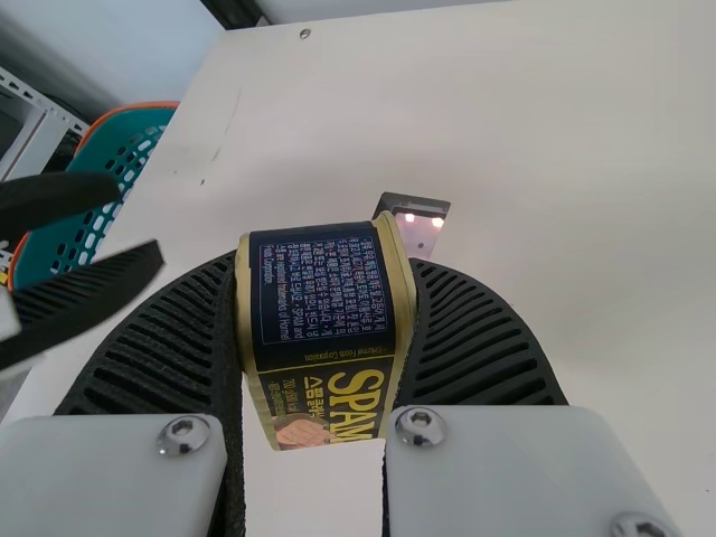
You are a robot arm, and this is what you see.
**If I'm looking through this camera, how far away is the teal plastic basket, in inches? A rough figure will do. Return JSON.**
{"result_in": 31}

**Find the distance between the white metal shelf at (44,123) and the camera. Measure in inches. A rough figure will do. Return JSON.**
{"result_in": 44}

